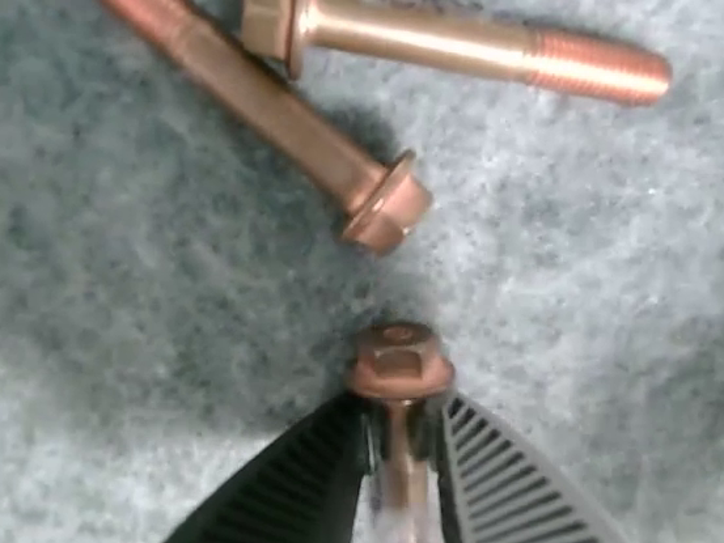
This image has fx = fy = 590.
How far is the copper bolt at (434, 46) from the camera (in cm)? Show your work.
Actual size ≈ 7.6 cm
Edges: (242, 31), (669, 66)
Apparent size = √((669 − 242)² + (66 − 31)²) = 428 px
Distance from the camera = focal length × actual size / apparent size = 590 × 7.6 / 428 = 10.5 cm
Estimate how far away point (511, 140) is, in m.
0.113
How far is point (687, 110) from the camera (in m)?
0.118
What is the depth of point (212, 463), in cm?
11.7
